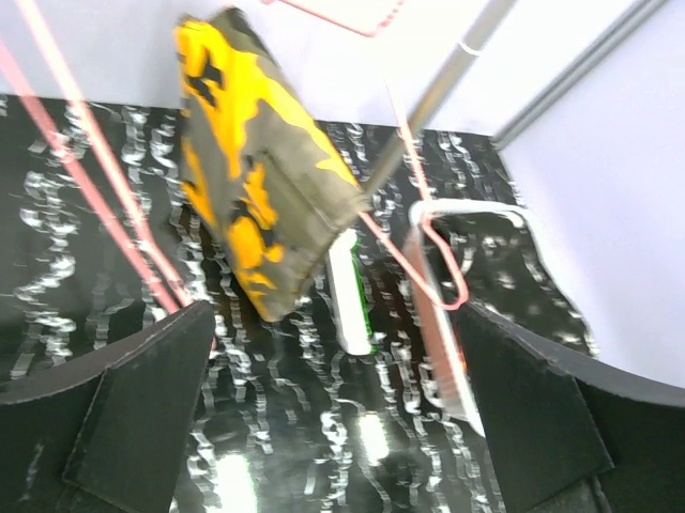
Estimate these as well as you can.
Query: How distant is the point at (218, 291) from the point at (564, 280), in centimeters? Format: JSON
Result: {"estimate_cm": 71.5}
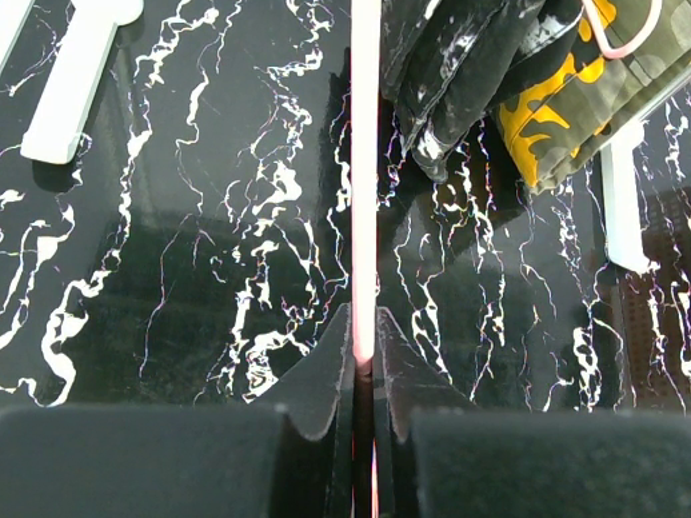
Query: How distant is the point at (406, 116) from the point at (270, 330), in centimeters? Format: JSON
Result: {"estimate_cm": 21.8}
